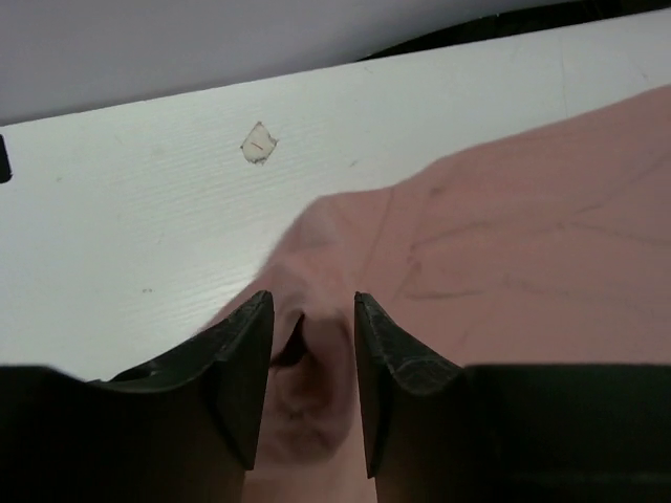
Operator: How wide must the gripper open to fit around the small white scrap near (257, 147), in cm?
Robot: 2 cm
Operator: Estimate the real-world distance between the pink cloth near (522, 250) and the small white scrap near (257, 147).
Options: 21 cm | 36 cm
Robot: 21 cm
